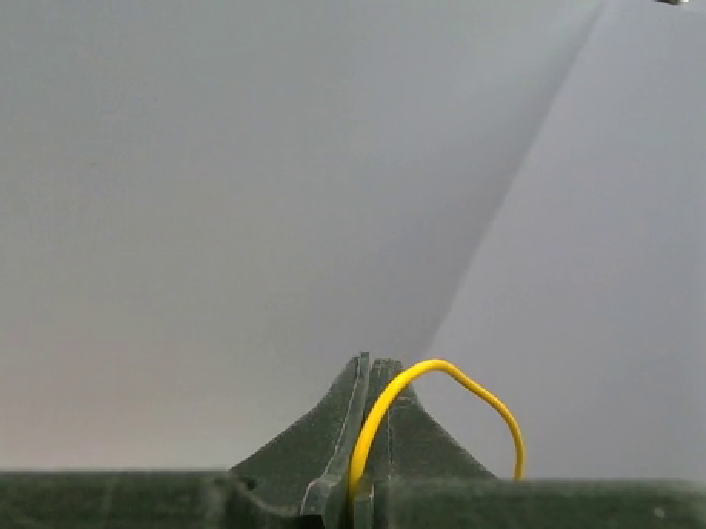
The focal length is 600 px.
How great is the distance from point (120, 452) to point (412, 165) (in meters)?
0.591

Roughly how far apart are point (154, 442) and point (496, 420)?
0.540 m

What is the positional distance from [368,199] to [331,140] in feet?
0.375

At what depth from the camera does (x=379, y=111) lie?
81.4 centimetres

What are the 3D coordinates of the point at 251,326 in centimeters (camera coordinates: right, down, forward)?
(-14.5, 9.1, 88.3)

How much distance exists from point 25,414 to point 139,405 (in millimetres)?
138

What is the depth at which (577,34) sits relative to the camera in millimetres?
933

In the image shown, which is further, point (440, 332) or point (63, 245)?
point (440, 332)

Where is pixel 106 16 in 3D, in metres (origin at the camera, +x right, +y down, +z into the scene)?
(-0.234, -0.237, 0.608)

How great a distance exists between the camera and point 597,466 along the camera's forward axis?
0.838 m

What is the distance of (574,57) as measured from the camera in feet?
3.125

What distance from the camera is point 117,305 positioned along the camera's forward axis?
75.9 centimetres

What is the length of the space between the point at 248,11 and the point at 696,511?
2.336 feet

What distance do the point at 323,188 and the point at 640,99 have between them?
0.480 meters

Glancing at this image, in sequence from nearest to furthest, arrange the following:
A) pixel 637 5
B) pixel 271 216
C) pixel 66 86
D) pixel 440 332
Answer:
pixel 66 86
pixel 271 216
pixel 637 5
pixel 440 332

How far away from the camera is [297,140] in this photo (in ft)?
2.544

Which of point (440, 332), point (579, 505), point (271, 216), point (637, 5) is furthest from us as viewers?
point (440, 332)

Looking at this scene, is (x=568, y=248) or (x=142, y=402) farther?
(x=568, y=248)

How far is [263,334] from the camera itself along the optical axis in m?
0.902

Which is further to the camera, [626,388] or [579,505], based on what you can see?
[626,388]

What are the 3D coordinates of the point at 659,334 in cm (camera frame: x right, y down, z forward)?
(42.3, 9.6, 79.4)

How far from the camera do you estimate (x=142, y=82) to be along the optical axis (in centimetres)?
65.1

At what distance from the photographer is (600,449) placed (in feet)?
2.745
